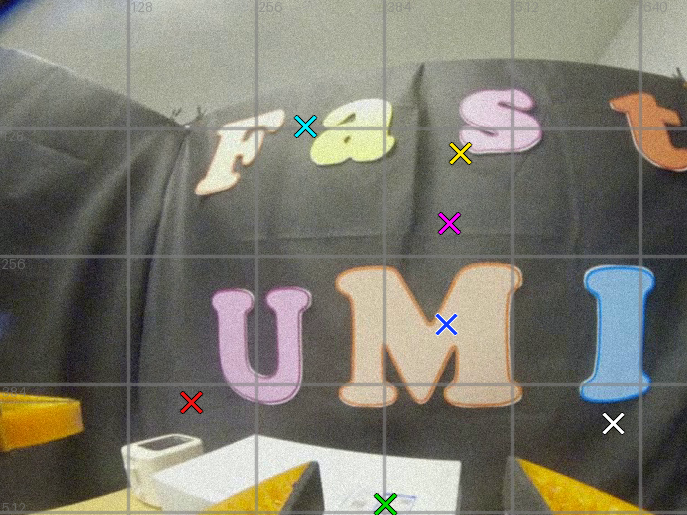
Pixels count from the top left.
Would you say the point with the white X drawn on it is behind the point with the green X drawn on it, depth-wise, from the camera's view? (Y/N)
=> Y
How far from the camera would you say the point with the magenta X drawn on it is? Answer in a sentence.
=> Relative to the camera, the point with the magenta X drawn on it sits at a depth of 69.1 centimeters.
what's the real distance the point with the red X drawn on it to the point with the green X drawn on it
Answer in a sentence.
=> The estimated distance from the point with the green X drawn on it to the point with the red X drawn on it is 66.1 centimeters.
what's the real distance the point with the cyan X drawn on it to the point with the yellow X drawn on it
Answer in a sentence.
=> In the real scene, the point with the cyan X drawn on it and the point with the yellow X drawn on it are separated by 43.8 centimeters, point to point.
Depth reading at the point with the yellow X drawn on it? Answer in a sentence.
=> From the lens, the point with the yellow X drawn on it is about 73.3 centimeters away.
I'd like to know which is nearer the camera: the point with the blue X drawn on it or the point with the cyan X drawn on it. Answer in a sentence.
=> Between the point with the blue X drawn on it and the point with the cyan X drawn on it, the lens is nearest to the point with the blue X drawn on it.
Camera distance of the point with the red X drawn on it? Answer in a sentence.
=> In camera coordinates, the point with the red X drawn on it has a depth of 81.3 centimeters.
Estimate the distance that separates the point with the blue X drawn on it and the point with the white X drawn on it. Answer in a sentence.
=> The Euclidean distance from the point with the blue X drawn on it to the point with the white X drawn on it measures 41.3 centimeters.
